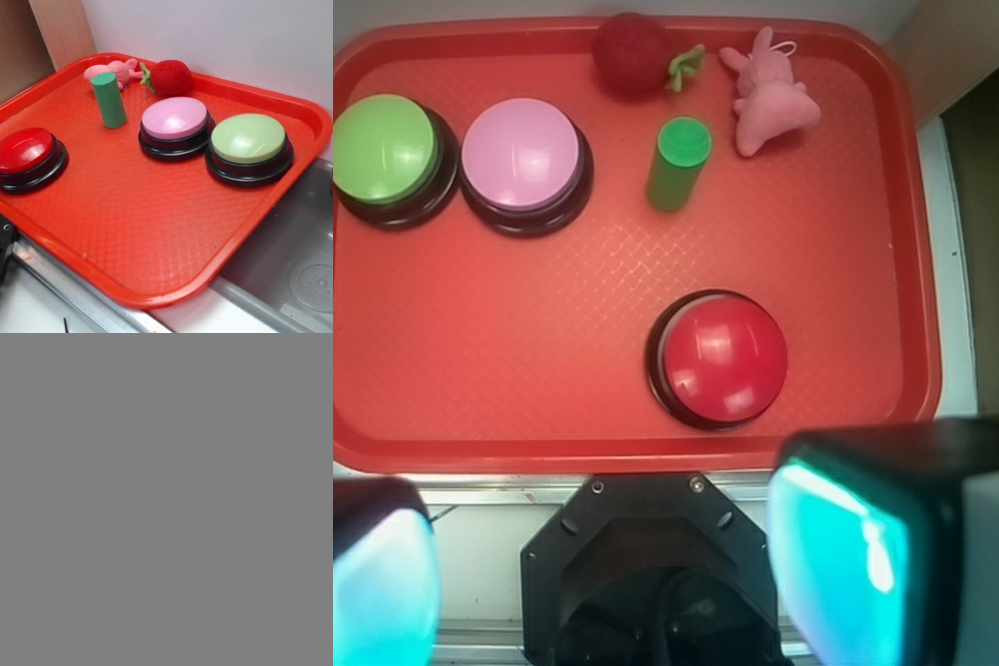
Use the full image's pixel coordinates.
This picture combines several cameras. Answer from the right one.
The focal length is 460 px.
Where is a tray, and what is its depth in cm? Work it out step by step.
Position in the image: (519, 404)
Endpoints: (613, 98), (618, 472)
Apparent span = √((618 - 613)² + (472 - 98)²) = 374 px
Real span ≈ 24.3 cm
Distance = focal length · real span / apparent span = 460 · 24.3 / 374 = 29.9 cm
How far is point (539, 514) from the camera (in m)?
0.29
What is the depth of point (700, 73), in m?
0.30
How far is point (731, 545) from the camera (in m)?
0.26
